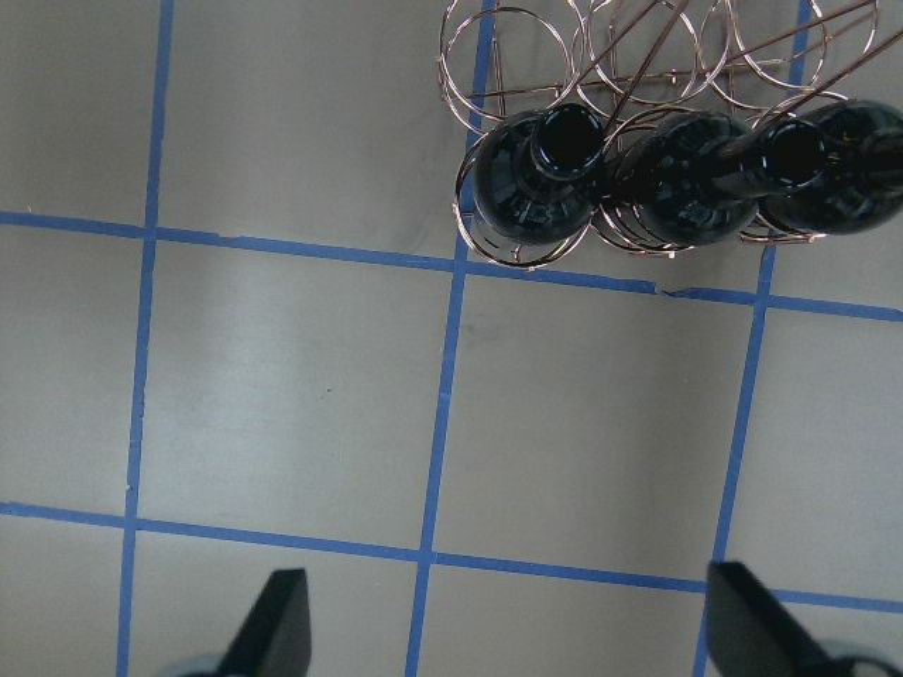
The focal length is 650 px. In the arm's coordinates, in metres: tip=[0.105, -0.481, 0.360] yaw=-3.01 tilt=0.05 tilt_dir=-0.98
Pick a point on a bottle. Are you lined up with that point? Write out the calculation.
Bottle: at (857, 193)
Spot straight below the gripper: (480, 388)
Gap right in the picture ~ 0.187 m
Gap up in the picture ~ 0.119 m
Picture right, in the arm's axes = (cos(yaw), sin(yaw)) = (cos(-3.01), sin(-3.01)) = (-0.991, -0.131)
Picture up, in the arm's axes = (-sin(yaw), cos(yaw)) = (0.131, -0.991)
Move = gap right * picture right + gap up * picture up = 0.187 * (-0.991, -0.131) + 0.119 * (0.131, -0.991) = (-0.170, -0.142) m
Goal = tip + move = (0.105, -0.481) + (-0.170, -0.142) = (-0.065, -0.623) m
Distance to move = sqrt((-0.170)**2 + (-0.142)**2) = 0.222 m
Lined up (within 0.02 m)? 0.222 >= 0.02, so no
